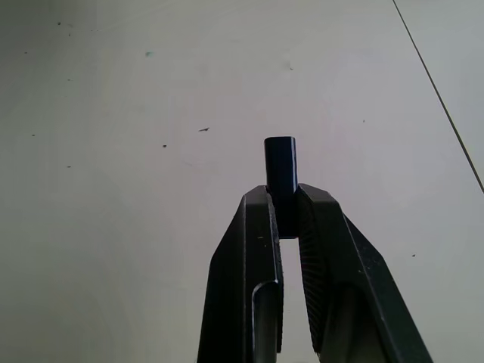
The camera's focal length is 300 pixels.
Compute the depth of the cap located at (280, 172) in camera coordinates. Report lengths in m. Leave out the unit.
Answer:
0.095
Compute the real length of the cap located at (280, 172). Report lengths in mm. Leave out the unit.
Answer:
32
